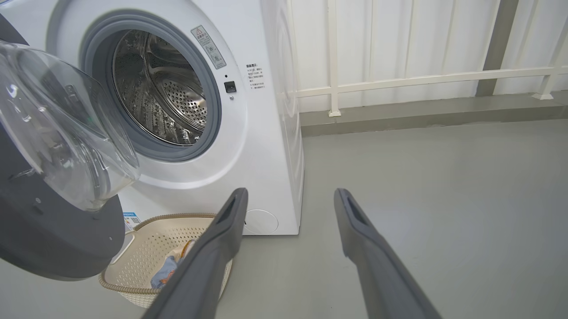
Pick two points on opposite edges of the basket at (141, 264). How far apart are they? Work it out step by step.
Actual span ≈ 23.5 cm
Endpoints: (120, 293), (178, 214)
Span in the image = sqrt((178 - 120)^2 + (293 - 214)^2) = 98 px
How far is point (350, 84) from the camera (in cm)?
123.2
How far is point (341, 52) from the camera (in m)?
1.186
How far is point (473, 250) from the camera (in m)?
0.543
